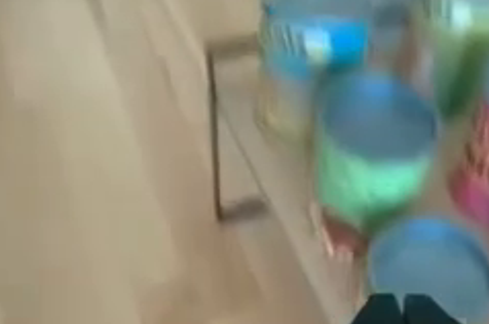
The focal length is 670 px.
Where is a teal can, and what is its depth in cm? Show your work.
Pixel: (379, 122)
Edge pixels: (315, 163), (430, 163)
Apparent size = 430 - 315 = 115 px
True size ≈ 5.8 cm
Distance = focal length · true size / apparent size = 670 · 5.8 / 115 = 33.8 cm
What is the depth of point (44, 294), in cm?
51.3
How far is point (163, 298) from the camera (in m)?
0.522
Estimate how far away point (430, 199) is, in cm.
42.2
